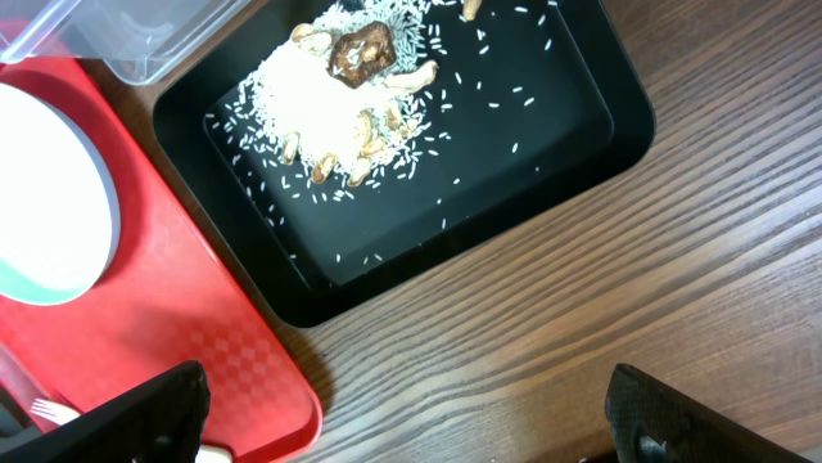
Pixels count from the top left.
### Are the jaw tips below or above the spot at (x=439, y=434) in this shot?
Above.

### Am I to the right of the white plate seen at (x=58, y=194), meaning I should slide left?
Yes.

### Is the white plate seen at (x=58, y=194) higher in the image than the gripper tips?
Yes.

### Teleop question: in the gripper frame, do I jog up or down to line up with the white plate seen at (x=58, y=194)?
down

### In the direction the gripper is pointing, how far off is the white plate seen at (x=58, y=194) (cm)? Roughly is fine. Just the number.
25

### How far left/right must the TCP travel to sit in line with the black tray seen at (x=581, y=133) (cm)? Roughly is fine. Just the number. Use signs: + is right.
11

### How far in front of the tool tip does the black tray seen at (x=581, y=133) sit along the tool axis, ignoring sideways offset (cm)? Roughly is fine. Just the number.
19

